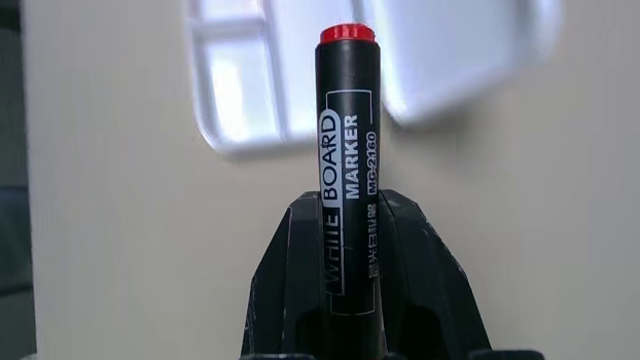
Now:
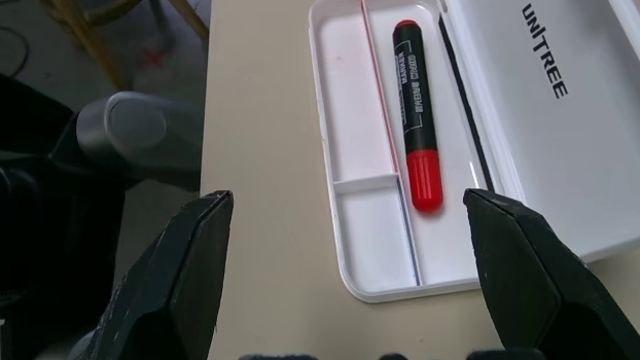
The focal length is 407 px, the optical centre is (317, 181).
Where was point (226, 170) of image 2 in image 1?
[78, 21]
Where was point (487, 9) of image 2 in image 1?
out of view
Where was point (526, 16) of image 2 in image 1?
out of view
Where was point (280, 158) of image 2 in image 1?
[146, 12]
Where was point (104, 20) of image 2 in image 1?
out of view
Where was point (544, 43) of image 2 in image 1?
out of view
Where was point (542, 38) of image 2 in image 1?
out of view
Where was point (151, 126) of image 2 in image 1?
out of view
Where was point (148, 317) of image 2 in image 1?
on the gripper
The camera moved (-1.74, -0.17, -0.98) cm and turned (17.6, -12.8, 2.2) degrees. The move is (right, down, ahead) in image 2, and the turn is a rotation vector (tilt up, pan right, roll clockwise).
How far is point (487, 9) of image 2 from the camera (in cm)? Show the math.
In image 1: out of view, so can't triangulate
Estimated depth ≈ 22.8 cm
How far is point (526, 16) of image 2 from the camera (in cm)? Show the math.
In image 1: out of view, so can't triangulate
Estimated depth ≈ 19.8 cm
